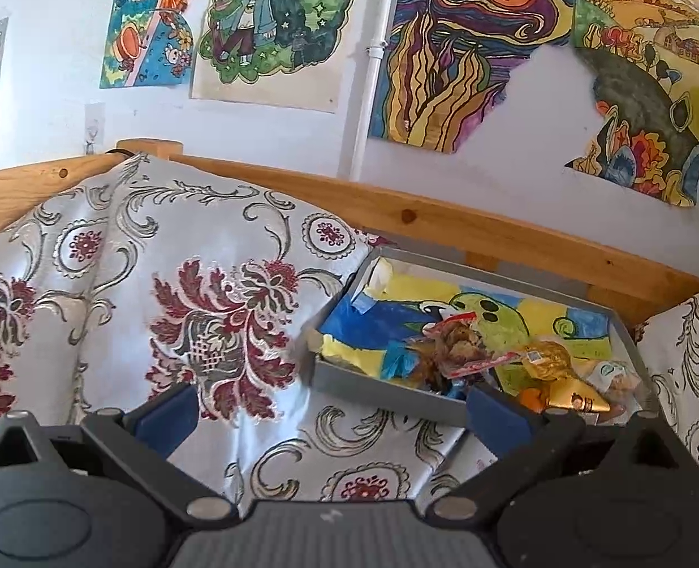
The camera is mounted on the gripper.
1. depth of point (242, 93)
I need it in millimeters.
I'd say 606 millimeters.
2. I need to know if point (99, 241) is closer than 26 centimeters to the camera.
No
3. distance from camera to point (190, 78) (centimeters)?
The camera is 61.7 centimeters from point (190, 78).
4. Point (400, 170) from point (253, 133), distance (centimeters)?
Close to 23.9 centimeters.
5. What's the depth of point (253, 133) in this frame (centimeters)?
62.4 centimeters or so.
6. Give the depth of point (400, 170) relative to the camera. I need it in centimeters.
The depth is 58.9 centimeters.
